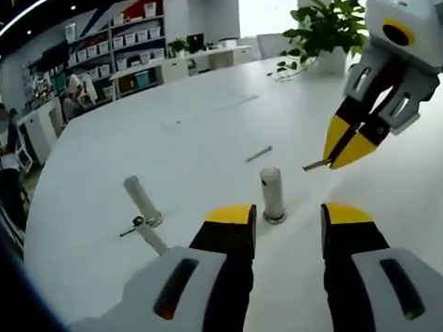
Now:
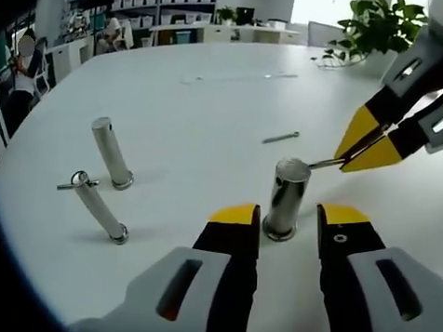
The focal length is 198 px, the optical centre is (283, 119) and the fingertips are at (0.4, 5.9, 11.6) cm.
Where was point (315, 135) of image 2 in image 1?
[287, 143]
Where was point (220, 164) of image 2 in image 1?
[220, 186]
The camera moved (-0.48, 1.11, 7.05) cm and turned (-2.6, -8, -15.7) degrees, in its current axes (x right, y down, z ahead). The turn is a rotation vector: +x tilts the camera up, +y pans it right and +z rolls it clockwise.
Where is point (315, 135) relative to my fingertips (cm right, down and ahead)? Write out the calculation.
Match in image 1: (287, 143)
Lens distortion: small
With the camera's turn undone = (287, 143) rotated by (2.6, 8, 15.7) degrees = (309, 138)
Disparity in x = 309 − 315 = -6 px, too small to triangulate
Estimated depth ≈ 26.5 cm
Right of the camera = (x − centre x) × depth ÷ focal length = (315 − 283) × 26.5 ÷ 198 = 4.3 cm
Down from the camera = (y − centre y) × depth ÷ focal length = (135 − 119) × 26.5 ÷ 198 = 2.1 cm
Offset = (right, down, depth) − fingertips = (4.3, 2.1, 26.5) − (0.4, 5.9, 11.6) = (3.9, -3.8, 14.9) cm
Would closing now pinch that exact spot? no
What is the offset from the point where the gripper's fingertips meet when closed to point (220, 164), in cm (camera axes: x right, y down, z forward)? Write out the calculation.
Match in image 1: (220, 186)
Lens distortion: too large to triangulate
Estimated depth ≈ 18.8 cm
Right of the camera ≈ -6.4 cm
Down from the camera ≈ 4.5 cm
Offset = (right, down, depth) − fingertips = (-6.4, 4.5, 18.8) − (0.4, 5.9, 11.6) = (-6.8, -1.4, 7.2) cm
Would closing now pinch that exact spot? no
